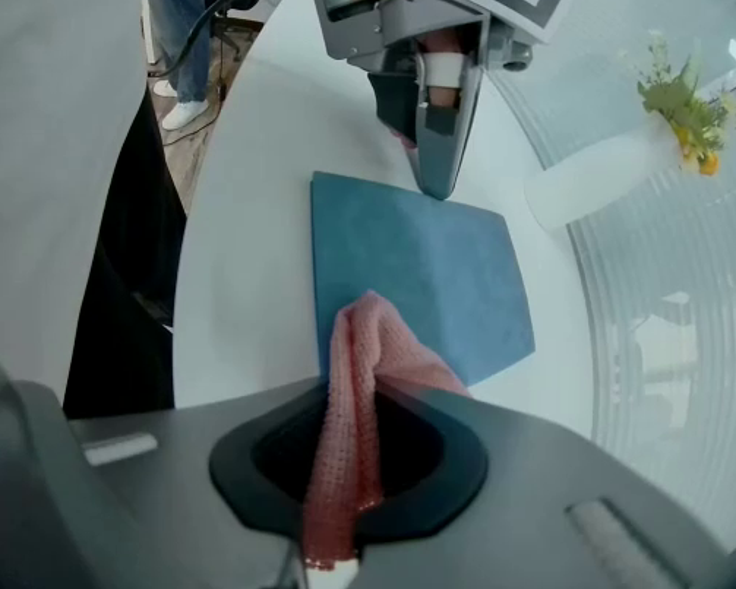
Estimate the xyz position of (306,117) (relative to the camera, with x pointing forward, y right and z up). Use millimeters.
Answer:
(142, -49, 143)

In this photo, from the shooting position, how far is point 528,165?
0.363 metres

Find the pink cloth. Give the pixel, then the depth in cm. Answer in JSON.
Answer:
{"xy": [353, 354], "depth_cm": 11.1}

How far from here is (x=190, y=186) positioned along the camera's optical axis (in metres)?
0.819

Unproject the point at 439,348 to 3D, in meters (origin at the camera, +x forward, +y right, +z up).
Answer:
(0.150, 0.050, -0.038)

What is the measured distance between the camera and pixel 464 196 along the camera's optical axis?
0.215 meters

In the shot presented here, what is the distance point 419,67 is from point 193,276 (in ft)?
0.604

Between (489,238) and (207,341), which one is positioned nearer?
(207,341)

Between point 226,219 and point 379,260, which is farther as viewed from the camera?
point 379,260

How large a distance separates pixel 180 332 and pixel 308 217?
0.097 m

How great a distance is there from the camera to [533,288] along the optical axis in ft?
0.829

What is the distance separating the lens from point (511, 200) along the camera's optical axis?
0.272m

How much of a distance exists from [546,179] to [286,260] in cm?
39.8

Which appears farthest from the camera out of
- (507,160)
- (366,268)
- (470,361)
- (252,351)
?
(507,160)

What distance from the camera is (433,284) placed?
6.24 inches

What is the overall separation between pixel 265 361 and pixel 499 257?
8.93 inches

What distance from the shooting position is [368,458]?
7.9 cm

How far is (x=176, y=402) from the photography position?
0.270 feet
